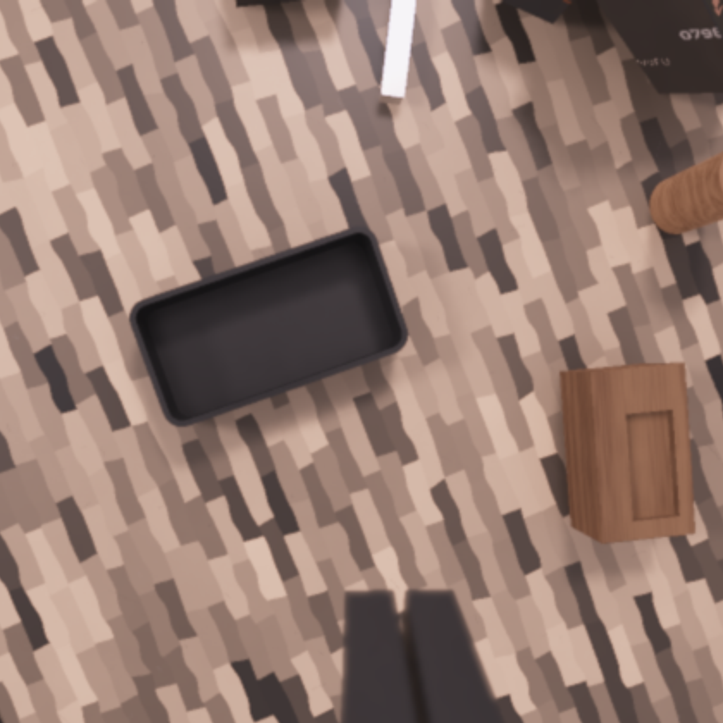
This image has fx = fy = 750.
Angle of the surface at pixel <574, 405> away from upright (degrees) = 0
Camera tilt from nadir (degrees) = 6
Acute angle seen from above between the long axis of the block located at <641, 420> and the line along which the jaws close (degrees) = 85
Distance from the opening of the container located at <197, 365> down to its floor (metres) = 0.027
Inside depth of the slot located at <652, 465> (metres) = 0.005
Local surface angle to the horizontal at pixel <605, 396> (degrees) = 0
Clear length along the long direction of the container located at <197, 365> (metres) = 0.102
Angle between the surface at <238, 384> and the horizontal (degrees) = 0
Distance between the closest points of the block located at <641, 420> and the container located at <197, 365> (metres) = 0.077
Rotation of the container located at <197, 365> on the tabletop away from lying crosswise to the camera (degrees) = 19
